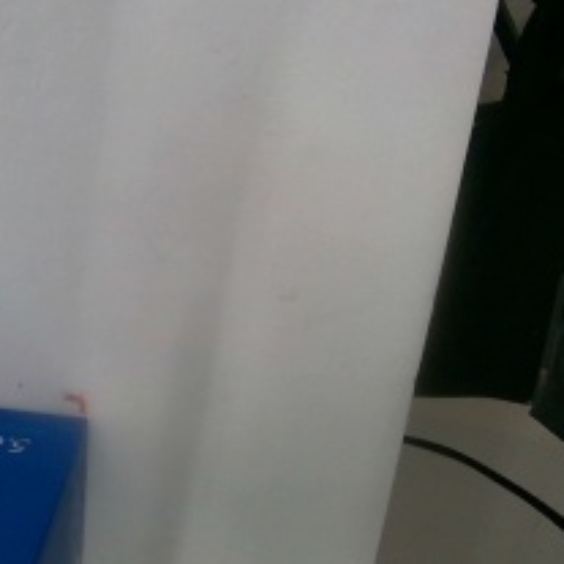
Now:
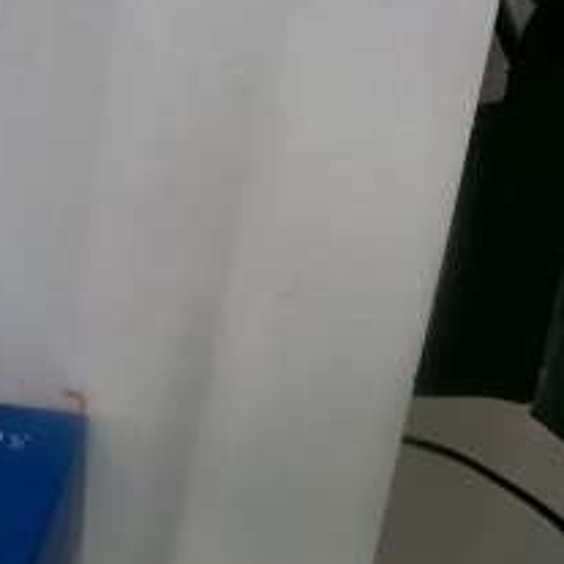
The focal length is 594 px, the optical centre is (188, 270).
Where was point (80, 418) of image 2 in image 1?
[80, 421]
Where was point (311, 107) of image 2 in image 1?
[310, 110]
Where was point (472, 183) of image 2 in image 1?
[472, 184]
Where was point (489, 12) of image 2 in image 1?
[488, 12]
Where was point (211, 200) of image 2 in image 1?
[210, 203]
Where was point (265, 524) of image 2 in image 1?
[266, 527]
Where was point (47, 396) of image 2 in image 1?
[47, 400]
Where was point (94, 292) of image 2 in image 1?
[93, 296]
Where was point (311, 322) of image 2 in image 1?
[312, 325]
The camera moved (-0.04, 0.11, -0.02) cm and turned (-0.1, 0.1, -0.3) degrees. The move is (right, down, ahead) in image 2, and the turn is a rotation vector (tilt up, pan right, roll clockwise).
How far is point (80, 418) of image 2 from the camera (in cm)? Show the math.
Same point in image 1: (80, 421)
Lens distortion: small
Corrected for the turn = (80, 421) rotated by (0.1, -0.1, 0.3) degrees = (78, 419)
Disparity in x = 78 - 80 = -2 px, too small to triangulate
Estimated depth ≈ 25.6 cm
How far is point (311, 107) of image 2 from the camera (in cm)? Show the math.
Same point in image 1: (310, 110)
Lens distortion: small
Corrected for the turn = (310, 110) rotated by (0.1, -0.1, 0.3) degrees = (310, 110)
Disparity in y = 110 - 107 = 3 px, too small to triangulate
Estimated depth ≈ 22.7 cm
